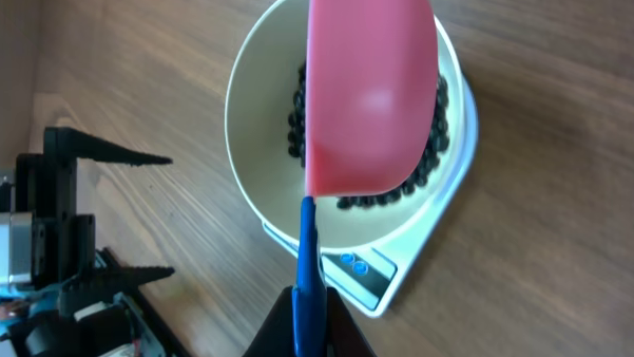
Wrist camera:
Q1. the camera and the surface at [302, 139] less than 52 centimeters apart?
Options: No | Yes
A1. Yes

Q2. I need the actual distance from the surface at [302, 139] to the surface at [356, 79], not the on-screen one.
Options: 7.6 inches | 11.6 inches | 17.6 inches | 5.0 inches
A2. 7.6 inches

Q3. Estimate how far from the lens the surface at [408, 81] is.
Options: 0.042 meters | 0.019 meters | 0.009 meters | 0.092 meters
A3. 0.092 meters

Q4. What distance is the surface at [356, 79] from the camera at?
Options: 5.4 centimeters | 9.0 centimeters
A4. 9.0 centimeters

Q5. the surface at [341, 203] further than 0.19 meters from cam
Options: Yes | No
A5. Yes

